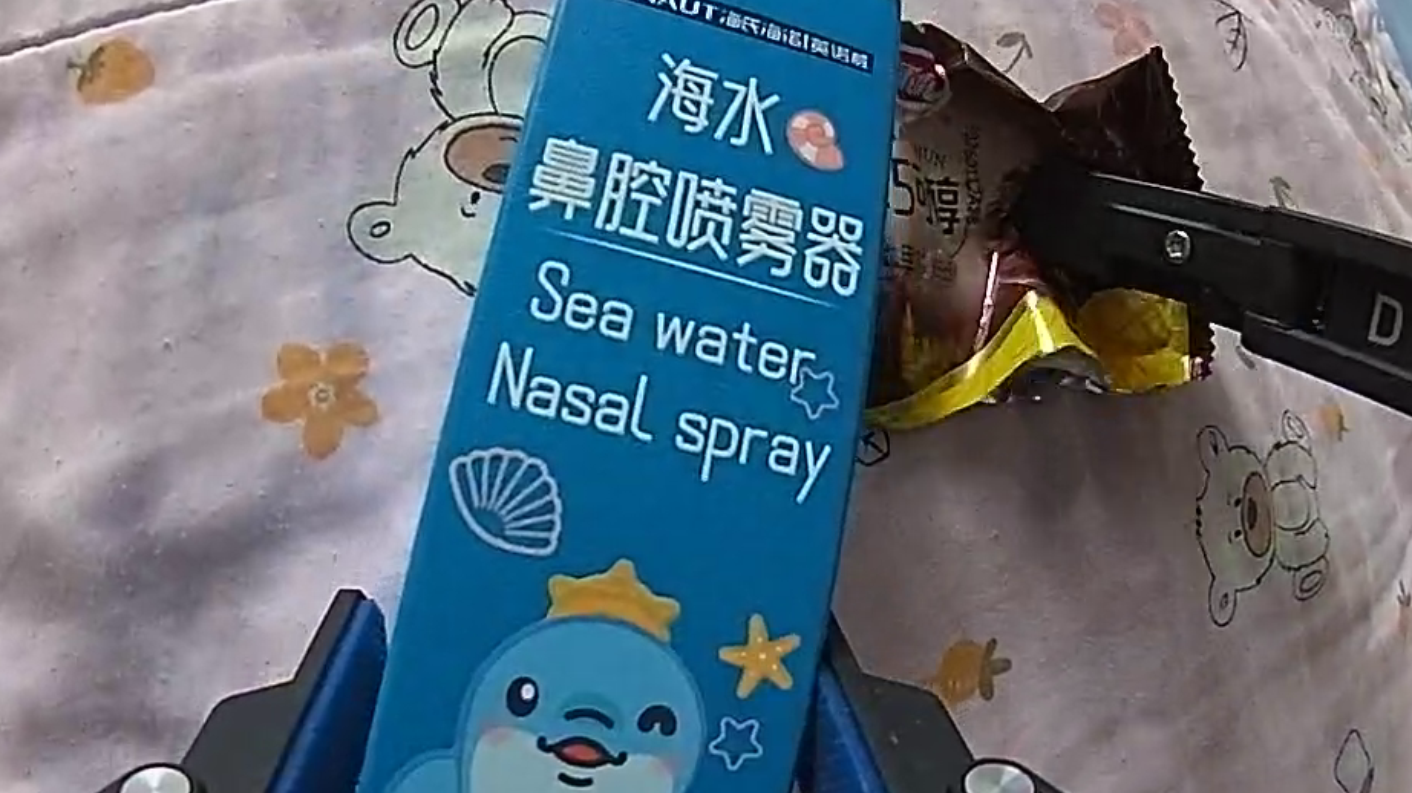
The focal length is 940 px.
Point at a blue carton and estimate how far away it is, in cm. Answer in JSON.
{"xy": [610, 628], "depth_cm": 9.5}
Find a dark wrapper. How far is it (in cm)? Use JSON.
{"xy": [974, 325], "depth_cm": 15.3}
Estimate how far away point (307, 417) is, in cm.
13.7
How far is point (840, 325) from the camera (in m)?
0.106
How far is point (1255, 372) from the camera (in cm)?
18.0
